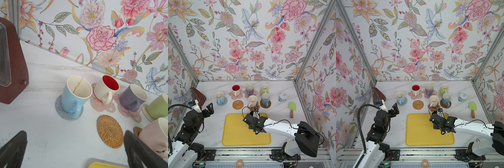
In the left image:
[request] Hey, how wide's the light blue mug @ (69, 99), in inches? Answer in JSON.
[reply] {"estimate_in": 2.8}
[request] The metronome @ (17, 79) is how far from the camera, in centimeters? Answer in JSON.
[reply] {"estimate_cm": 29.4}
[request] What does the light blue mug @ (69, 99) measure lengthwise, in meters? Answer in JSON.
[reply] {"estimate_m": 0.120}
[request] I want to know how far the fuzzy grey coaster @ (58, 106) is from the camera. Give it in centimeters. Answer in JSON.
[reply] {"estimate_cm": 34.9}
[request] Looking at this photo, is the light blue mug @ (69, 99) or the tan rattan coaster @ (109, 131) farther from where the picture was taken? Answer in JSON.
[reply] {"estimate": "tan rattan coaster"}
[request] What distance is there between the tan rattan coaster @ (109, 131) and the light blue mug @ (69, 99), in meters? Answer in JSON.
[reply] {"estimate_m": 0.196}
